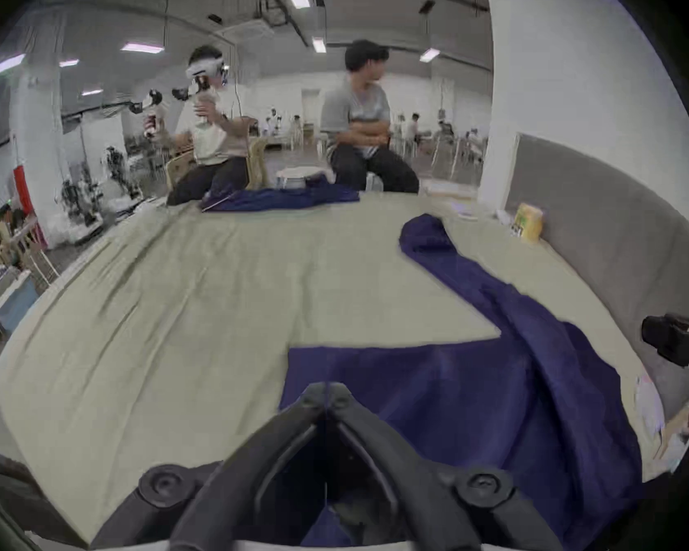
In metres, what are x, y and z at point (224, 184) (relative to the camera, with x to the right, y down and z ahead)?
(-0.583, -0.460, 0.998)

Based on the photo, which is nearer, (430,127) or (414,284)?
(414,284)

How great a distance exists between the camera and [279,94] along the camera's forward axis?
628.9cm

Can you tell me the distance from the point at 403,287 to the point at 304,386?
25.9 centimetres

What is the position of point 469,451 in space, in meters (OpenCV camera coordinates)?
(0.148, 0.195, 0.191)

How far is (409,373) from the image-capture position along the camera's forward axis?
0.274 meters

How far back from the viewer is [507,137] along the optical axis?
0.955m

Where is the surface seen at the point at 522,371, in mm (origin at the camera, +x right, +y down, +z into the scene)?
(269, 136, 264)

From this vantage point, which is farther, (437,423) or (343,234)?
(343,234)

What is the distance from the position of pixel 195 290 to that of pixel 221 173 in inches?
36.00

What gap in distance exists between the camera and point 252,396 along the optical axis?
246 millimetres

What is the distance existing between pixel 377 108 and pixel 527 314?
1344 millimetres

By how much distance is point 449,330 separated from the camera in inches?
13.61

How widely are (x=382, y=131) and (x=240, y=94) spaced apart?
27.150 feet

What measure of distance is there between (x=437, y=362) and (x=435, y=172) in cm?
485.4

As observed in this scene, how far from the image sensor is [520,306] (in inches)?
14.42

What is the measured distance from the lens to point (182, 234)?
61.0 cm

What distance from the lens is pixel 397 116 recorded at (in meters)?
6.813

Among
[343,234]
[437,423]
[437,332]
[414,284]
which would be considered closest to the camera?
[437,423]

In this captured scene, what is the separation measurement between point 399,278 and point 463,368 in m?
0.216

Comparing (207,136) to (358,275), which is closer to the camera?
(358,275)

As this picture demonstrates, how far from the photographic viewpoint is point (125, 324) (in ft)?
1.010

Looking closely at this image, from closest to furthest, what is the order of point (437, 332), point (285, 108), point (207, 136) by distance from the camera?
1. point (437, 332)
2. point (207, 136)
3. point (285, 108)
